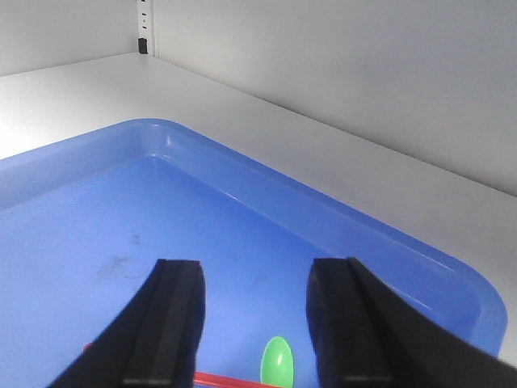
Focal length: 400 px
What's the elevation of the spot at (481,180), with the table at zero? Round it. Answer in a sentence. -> The spot at (481,180) is 0 centimeters above the table.
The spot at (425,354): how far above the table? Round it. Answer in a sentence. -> Relative to the table, the height of the spot at (425,354) is 14 centimeters.
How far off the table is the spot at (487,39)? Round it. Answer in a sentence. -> Measured up from the table, the spot at (487,39) is at 13 centimeters.
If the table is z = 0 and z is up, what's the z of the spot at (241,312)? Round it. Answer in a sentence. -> Measured up from the table, the spot at (241,312) is at 0 centimeters.
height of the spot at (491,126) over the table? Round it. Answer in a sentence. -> The spot at (491,126) is 6 centimeters above the table.
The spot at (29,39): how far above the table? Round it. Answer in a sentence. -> The spot at (29,39) is 4 centimeters above the table.
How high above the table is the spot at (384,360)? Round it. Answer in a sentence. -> Measured up from the table, the spot at (384,360) is at 13 centimeters.
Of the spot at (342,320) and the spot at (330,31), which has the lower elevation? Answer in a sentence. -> The one that's lower is the spot at (330,31).
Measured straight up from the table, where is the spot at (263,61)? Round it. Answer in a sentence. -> Relative to the table, the height of the spot at (263,61) is 5 centimeters.
